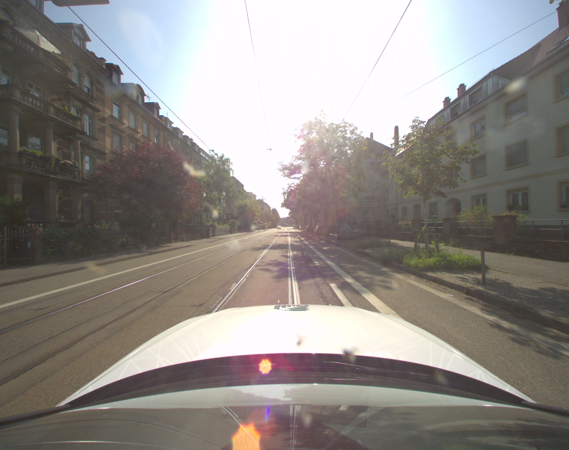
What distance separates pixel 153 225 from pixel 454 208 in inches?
1046

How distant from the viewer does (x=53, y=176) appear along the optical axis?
13.5m

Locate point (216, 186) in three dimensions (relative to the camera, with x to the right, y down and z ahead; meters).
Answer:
(-11.75, -6.03, 34.78)

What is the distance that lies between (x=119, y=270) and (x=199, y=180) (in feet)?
101

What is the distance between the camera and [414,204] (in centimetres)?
2530

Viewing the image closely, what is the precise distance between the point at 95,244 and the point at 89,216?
30.1 ft

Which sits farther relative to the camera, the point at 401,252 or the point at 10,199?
the point at 10,199

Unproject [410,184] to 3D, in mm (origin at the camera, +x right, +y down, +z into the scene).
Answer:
(4253, -1361, 7411)

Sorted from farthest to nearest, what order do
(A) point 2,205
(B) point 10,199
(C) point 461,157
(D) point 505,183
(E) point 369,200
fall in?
(E) point 369,200
(D) point 505,183
(B) point 10,199
(A) point 2,205
(C) point 461,157

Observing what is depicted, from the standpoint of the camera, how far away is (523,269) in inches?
243

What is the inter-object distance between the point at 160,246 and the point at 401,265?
1651 cm

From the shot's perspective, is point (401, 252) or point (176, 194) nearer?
point (401, 252)

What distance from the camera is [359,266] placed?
7769 millimetres

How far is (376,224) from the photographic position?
85.1ft

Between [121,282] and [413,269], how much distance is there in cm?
871

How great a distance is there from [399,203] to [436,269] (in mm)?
24921

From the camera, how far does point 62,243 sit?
10.2 meters

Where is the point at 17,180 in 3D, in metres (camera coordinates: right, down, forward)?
(-14.89, -2.34, 11.72)

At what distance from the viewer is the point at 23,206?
422 inches

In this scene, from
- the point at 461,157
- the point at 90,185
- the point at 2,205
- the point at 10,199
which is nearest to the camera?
the point at 461,157

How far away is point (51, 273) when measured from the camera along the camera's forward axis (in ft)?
24.8

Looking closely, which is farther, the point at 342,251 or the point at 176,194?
the point at 176,194

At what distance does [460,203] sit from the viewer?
1999 centimetres
